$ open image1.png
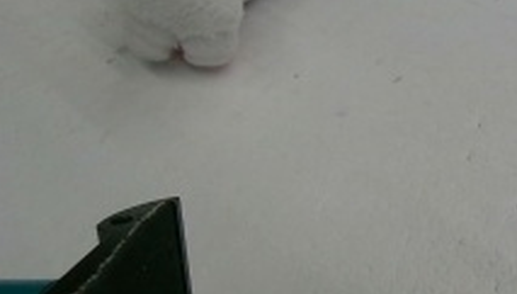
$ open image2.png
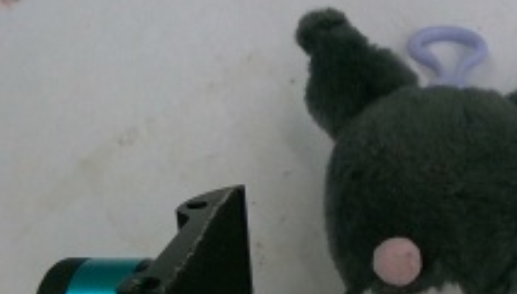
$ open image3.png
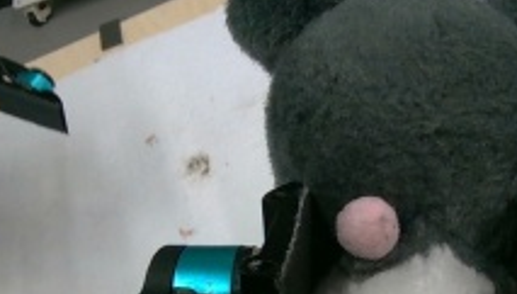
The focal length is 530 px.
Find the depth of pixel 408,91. About 3.3 inches.
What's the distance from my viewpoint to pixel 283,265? About 2.9 inches.
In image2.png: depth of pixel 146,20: About 8.7 inches.
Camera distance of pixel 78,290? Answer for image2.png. About 3.3 inches.
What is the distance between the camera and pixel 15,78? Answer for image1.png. About 10.1 inches.
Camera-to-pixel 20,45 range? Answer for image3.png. About 74.4 inches.
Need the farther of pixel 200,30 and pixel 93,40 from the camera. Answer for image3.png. Pixel 93,40.
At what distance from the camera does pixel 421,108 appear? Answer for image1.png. About 8.4 inches.
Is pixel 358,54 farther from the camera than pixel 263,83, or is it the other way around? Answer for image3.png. Pixel 263,83.
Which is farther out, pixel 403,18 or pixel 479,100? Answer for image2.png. Pixel 403,18.
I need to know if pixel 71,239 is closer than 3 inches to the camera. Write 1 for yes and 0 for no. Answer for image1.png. 0
